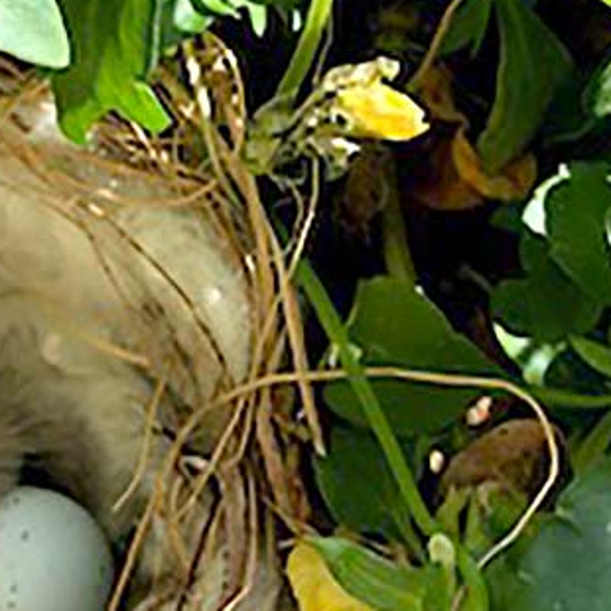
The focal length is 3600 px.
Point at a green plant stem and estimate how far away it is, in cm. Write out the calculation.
Position in the image: (365, 395)
Edges: (302, 261), (430, 535)
Size in the image = √((430 − 302)² + (535 − 261)²) = 302 px
Actual size ≈ 2.6 cm
Distance = focal length × actual size ÷ size in the image = 3600 × 2.6 ÷ 302 = 31.0 cm
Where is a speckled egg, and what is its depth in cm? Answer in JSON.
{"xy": [26, 586], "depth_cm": 36.2}
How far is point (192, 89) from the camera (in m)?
0.321
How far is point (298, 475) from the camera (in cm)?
33.0
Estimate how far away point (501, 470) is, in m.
0.318
